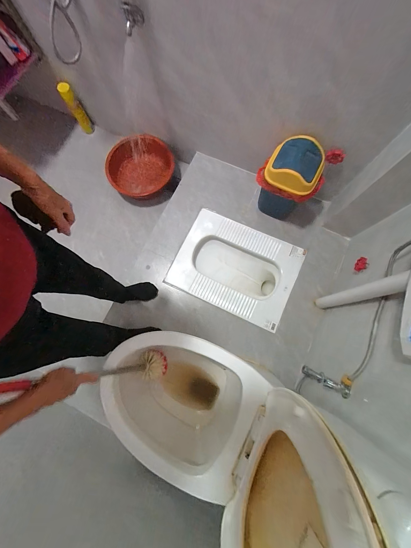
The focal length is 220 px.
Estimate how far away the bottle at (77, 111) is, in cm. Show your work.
Edge pixels: (59, 81), (92, 133)
True span ≈ 35.8 cm
Span in pixels = √((92 − 59)² + (133 − 81)²) = 62 px
Depth = focal length × true span ÷ span in pixels = 220 × 35.8 ÷ 62 = 127.0 cm
